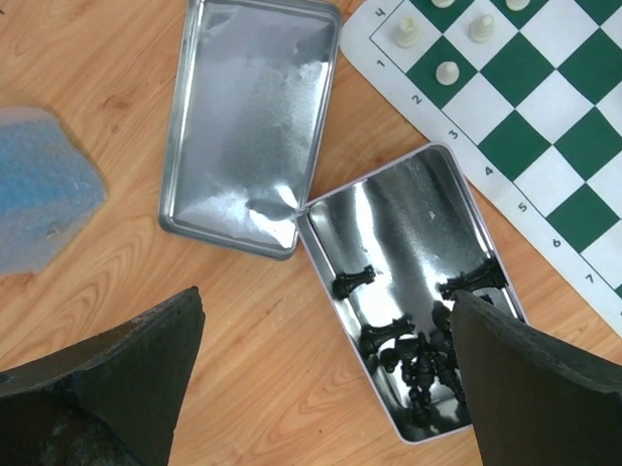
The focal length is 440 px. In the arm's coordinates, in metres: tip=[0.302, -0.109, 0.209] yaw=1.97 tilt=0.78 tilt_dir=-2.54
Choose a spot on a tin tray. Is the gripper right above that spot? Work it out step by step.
Tin tray: pixel (398, 222)
Where the gripper would land: (375, 237)
Gap right in the image ≈ 0.017 m
Gap up in the image ≈ 0.012 m
Image right, in the arm's axes = (cos(yaw), sin(yaw)) = (cos(1.97), sin(1.97)) = (-0.389, 0.921)
Image up, in the arm's axes = (-sin(yaw), cos(yaw)) = (-0.921, -0.389)
Move = gap right · image right + gap up · image up = 0.017 · (-0.389, 0.921) + 0.012 · (-0.921, -0.389) = (-0.018, 0.011) m
New position = tip + move = (0.302, -0.109) + (-0.018, 0.011) = (0.284, -0.098) m
Distance to move = √((-0.018)² + 0.011²) = 0.021 m
Lined up (within 0.02 m)? 0.021 ≥ 0.02, so no
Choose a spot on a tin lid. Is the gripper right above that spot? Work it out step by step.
Tin lid: pixel (258, 52)
Where the gripper would land: (375, 237)
Gap right in the image ≈ -0.092 m
Gap up in the image ≈ 0.139 m
Image right, in the arm's axes = (cos(yaw), sin(yaw)) = (cos(1.97), sin(1.97)) = (-0.389, 0.921)
Image up, in the arm's axes = (-sin(yaw), cos(yaw)) = (-0.921, -0.389)
Move = gap right · image right + gap up · image up = -0.092 · (-0.389, 0.921) + 0.139 · (-0.921, -0.389) = (-0.092, -0.139) m
New position = tip + move = (0.302, -0.109) + (-0.092, -0.139) = (0.210, -0.248) m
Distance to move = √((-0.092)² + (-0.139)²) = 0.167 m
Lined up (within 0.02 m)? 0.167 ≥ 0.02, so no
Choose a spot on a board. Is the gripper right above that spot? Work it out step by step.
Board: pixel (591, 120)
Where the gripper would land: (375, 237)
Gap right in the image ≈ 0.149 m
Gap up in the image ≈ 0.087 m
Image right, in the arm's axes = (cos(yaw), sin(yaw)) = (cos(1.97), sin(1.97)) = (-0.389, 0.921)
Image up, in the arm's axes = (-sin(yaw), cos(yaw)) = (-0.921, -0.389)
Move = gap right · image right + gap up · image up = 0.149 · (-0.389, 0.921) + 0.087 · (-0.921, -0.389) = (-0.138, 0.103) m
New position = tip + move = (0.302, -0.109) + (-0.138, 0.103) = (0.164, -0.006) m
Distance to move = √((-0.138)² + 0.103²) = 0.172 m
Lined up (within 0.02 m)? 0.172 ≥ 0.02, so no
